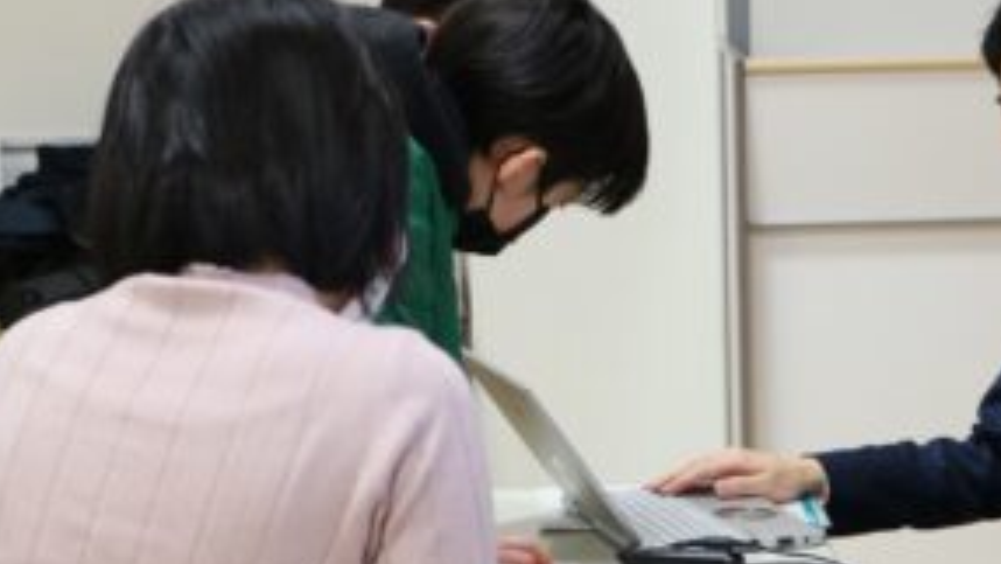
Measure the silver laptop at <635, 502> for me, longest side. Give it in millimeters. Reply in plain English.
The overall length of the silver laptop at <635, 502> works out to 344mm.
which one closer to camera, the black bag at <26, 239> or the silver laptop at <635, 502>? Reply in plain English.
Depth-wise, of the black bag at <26, 239> and the silver laptop at <635, 502>, the nearer is the silver laptop.
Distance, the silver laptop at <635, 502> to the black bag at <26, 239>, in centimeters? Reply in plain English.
Measured in 3D, the distance from the silver laptop at <635, 502> to the black bag at <26, 239> is 138cm.
